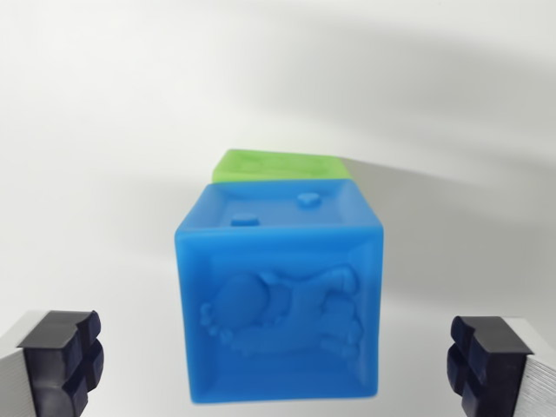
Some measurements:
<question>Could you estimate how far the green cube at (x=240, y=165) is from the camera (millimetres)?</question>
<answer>183 millimetres</answer>
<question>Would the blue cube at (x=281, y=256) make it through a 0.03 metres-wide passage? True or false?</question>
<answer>False</answer>
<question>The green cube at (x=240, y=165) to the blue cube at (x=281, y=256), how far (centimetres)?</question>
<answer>7.6 centimetres</answer>
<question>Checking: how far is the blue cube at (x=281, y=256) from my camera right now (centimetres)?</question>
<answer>11.6 centimetres</answer>
